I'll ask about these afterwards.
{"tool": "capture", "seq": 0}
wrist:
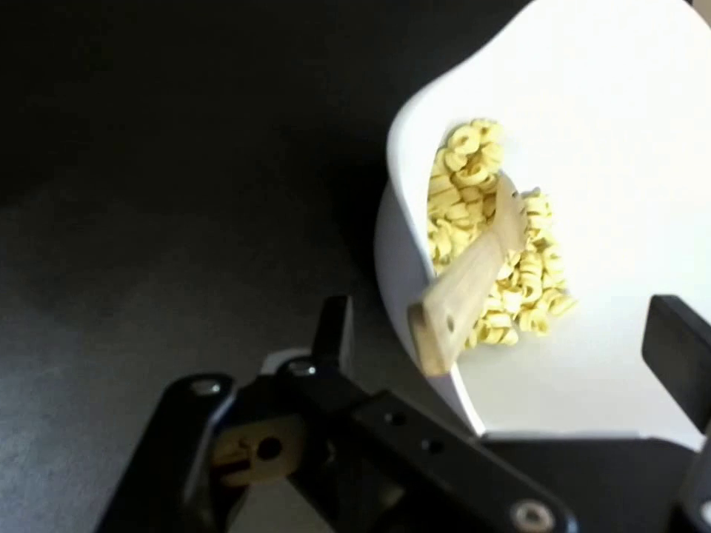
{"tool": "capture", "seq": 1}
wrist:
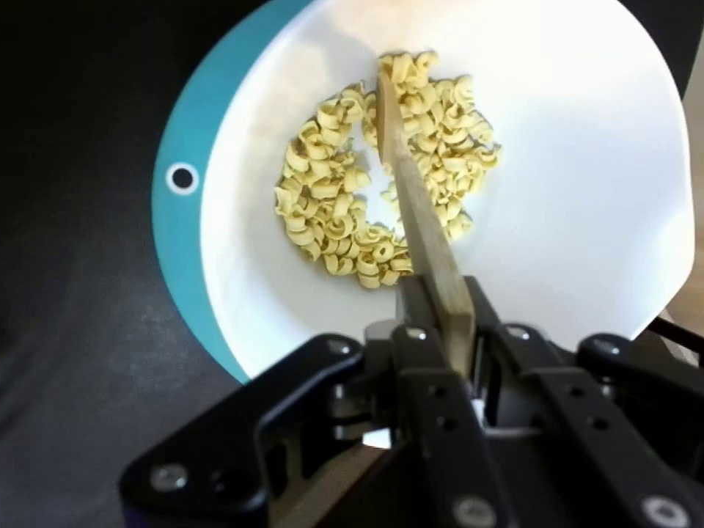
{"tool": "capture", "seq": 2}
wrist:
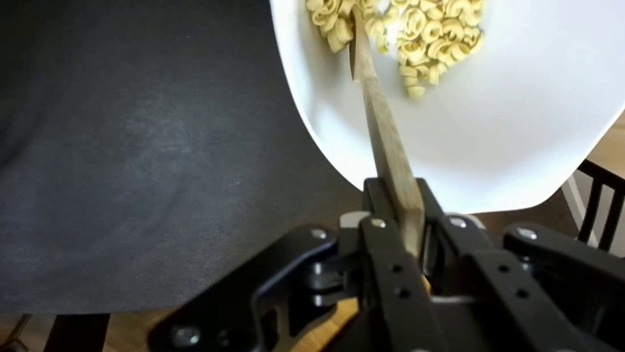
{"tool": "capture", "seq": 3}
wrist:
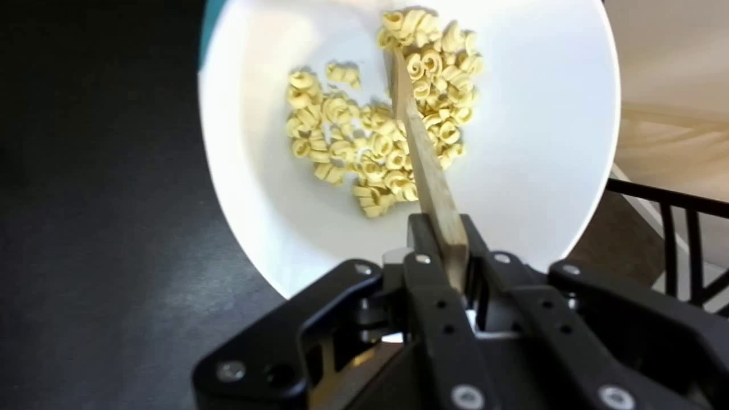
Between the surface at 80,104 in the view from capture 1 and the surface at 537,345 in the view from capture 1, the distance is 0.379 m.
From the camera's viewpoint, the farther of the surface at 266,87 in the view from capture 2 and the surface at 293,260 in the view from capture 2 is the surface at 266,87 in the view from capture 2.
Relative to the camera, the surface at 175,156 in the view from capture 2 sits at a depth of 0.435 m.
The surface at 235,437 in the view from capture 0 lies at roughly 0.107 m from the camera.
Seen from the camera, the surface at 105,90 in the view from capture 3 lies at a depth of 0.357 m.
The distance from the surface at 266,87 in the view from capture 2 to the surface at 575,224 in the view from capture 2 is 1.875 m.
